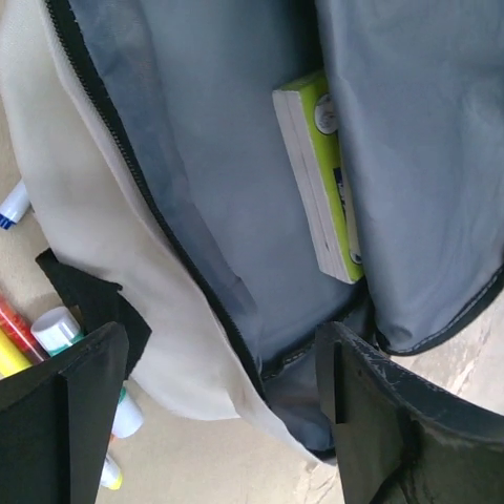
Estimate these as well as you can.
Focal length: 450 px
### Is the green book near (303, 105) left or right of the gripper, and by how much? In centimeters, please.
right: 3.7 centimeters

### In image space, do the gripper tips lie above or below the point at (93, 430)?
above

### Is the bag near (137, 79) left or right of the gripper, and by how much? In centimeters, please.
left: 3.8 centimeters

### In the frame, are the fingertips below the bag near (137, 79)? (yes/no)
yes

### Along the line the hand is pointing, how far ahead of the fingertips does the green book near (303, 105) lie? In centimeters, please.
14.7 centimeters

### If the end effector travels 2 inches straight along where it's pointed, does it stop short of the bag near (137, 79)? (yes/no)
yes

